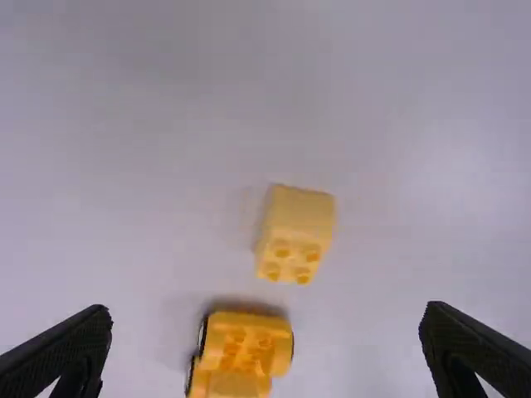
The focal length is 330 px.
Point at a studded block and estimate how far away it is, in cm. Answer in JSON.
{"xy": [295, 233], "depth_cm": 15.7}
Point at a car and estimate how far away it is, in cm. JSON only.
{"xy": [245, 344], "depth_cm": 19.9}
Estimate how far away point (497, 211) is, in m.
0.18
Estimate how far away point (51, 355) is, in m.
0.07
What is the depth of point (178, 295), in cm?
20.1
